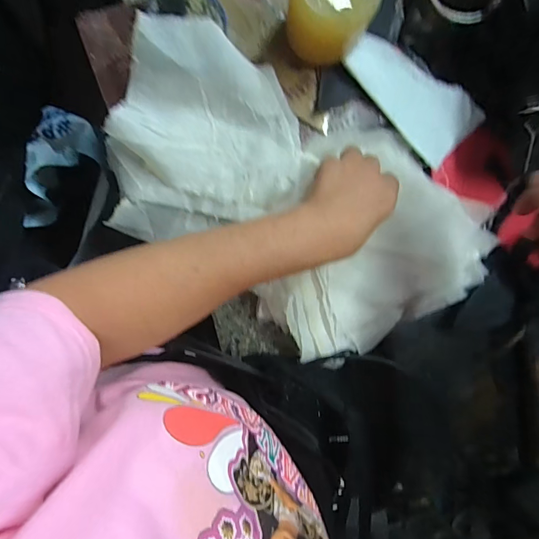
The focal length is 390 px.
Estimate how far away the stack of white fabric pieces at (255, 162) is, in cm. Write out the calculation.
Edge pixels: (133, 38), (483, 281)
True span ~ 43.3 cm
Span in pixels = sqrt((483 - 133)**2 + (281 - 38)**2) = 426 px
Depth = focal length * true span / span in pixels = 390 * 43.3 / 426 = 39.6 cm
